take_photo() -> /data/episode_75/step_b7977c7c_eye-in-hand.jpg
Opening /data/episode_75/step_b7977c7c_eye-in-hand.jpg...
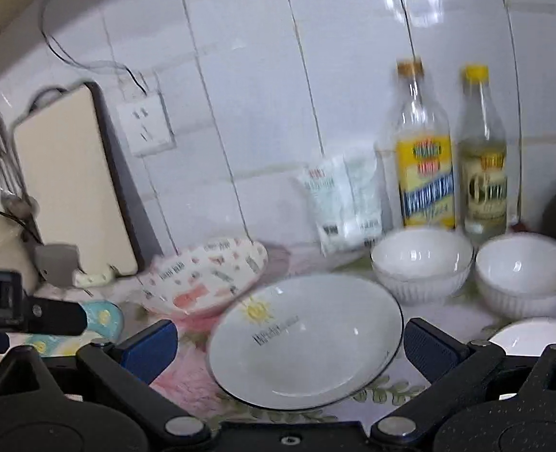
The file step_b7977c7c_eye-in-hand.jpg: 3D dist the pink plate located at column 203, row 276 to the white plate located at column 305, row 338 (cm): 23
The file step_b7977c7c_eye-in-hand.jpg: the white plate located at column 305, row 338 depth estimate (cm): 38
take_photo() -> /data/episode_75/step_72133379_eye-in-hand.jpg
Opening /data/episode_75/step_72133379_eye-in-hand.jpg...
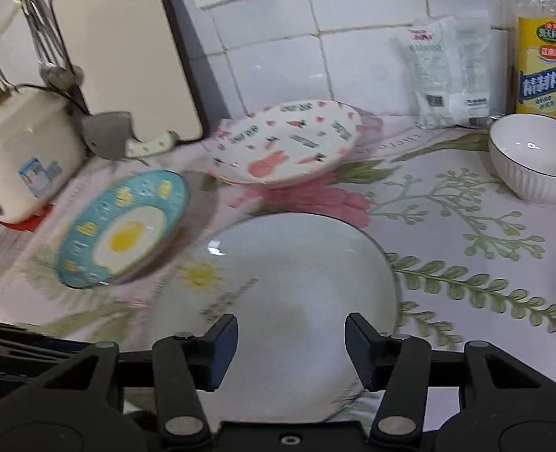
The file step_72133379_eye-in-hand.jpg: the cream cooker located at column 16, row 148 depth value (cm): 51
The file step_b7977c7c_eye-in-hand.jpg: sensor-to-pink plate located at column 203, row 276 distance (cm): 55
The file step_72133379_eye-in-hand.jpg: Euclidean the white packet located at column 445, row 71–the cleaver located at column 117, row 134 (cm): 55
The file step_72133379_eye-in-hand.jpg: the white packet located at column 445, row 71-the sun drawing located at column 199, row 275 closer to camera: sun drawing
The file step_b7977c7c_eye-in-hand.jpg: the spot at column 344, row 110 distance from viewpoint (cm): 48
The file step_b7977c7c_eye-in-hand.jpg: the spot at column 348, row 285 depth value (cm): 41
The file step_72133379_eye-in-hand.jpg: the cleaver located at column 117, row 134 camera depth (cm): 60
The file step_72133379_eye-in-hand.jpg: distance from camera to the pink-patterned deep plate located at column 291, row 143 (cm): 47
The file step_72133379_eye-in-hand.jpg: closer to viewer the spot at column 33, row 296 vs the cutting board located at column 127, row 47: spot at column 33, row 296
